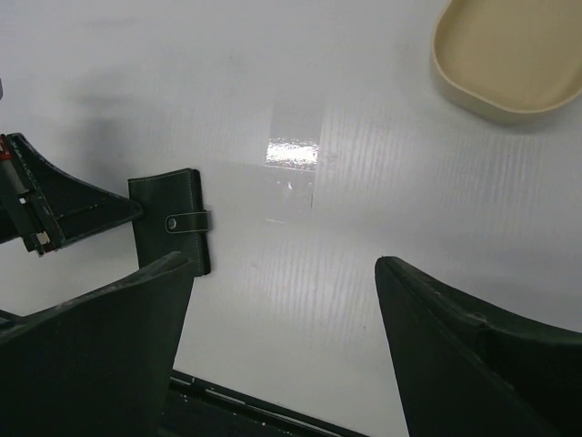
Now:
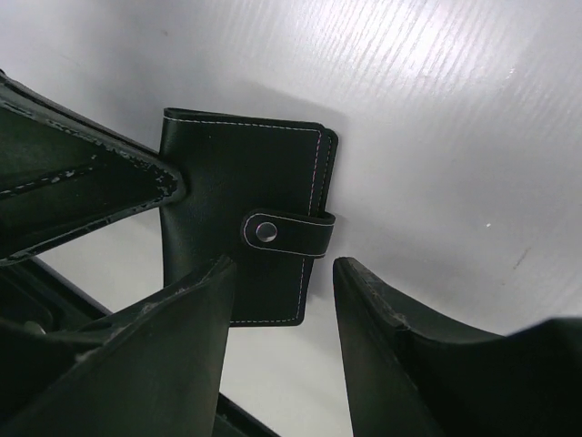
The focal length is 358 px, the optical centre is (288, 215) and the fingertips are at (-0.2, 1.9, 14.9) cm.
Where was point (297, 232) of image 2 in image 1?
[186, 220]
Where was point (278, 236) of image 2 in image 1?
[177, 224]
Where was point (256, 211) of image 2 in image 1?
[168, 215]
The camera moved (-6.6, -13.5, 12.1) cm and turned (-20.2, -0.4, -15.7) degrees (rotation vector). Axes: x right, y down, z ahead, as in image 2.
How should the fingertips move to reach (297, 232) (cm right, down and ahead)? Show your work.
In image 1: (186, 220)
Lens distortion: small
Corrected for the turn = (186, 220) rotated by (20.2, 0.4, 15.7) degrees = (202, 60)
Shift in y = 60 - 232 = -172 px
Pixels from centre = 60 - 215 = -155 px
Depth = (focal length * move down - pixels from centre * move ahead) / shift = (358 * (-13.5) - (-155) * 12.1) / (-172) = (-4833 - (-1875.5)) / (-172) = -2957.5 / (-172) = 17.2 cm
Right of the camera = (x - centre x) * depth / focal length = (297 - 288) * 17.2 / 358 = 0.4 cm
Down from the camera = (y - centre y) * depth / focal length = (232 - 215) * 17.2 / 358 = 0.8 cm
From the fingertips = (right, down, depth) - fingertips = (0.4, 0.8, 17.2) - (-0.2, 1.9, 14.9) = (0.6, -1.1, 2.3) cm
Between the fingers? no
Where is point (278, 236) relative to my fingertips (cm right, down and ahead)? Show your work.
In image 1: (177, 224)
Lens distortion: small
Corrected for the turn = (177, 224) rotated by (20.2, 0.4, 15.7) degrees = (192, 62)
Shift in y = 62 - 236 = -174 px
Pixels from centre = 62 - 215 = -153 px
Depth = (focal length * move down - pixels from centre * move ahead) / shift = (358 * (-13.5) - (-153) * 12.1) / (-174) = (-4833 - (-1851.3)) / (-174) = -2981.7 / (-174) = 17.1 cm
Right of the camera = (x - centre x) * depth / focal length = (278 - 288) * 17.1 / 358 = -0.5 cm
Down from the camera = (y - centre y) * depth / focal length = (236 - 215) * 17.1 / 358 = 1.0 cm
From the fingertips = (right, down, depth) - fingertips = (-0.5, 1.0, 17.1) - (-0.2, 1.9, 14.9) = (-0.3, -0.9, 2.2) cm
Between the fingers? no
